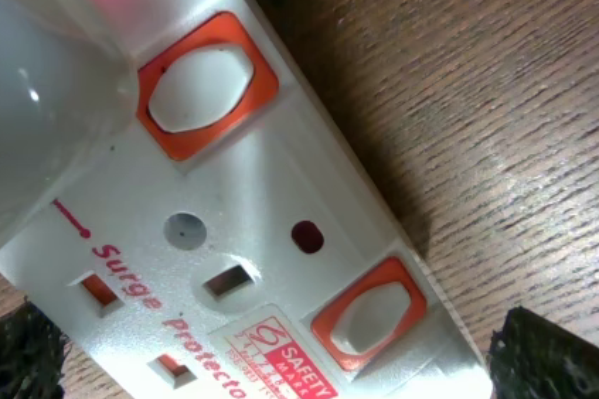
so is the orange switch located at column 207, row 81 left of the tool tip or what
Yep.
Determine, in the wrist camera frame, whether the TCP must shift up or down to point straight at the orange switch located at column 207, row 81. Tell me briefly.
Should be up.
